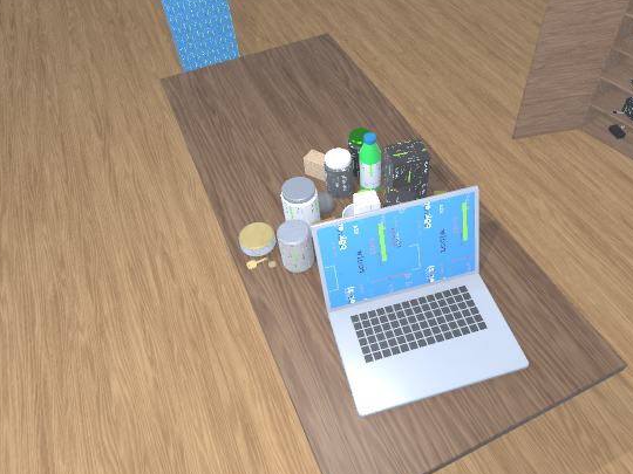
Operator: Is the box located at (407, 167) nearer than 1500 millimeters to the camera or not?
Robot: Yes
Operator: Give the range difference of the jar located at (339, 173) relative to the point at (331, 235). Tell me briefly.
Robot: By about 246 millimeters.
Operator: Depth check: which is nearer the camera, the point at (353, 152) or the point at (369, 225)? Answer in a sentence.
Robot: The point at (369, 225) is nearer the lens.
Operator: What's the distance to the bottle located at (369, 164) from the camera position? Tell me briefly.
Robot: About 1257 millimeters from the camera.
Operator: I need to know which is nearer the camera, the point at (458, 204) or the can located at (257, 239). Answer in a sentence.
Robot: The point at (458, 204) is closer.
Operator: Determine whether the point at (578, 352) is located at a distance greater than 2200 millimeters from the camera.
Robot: No
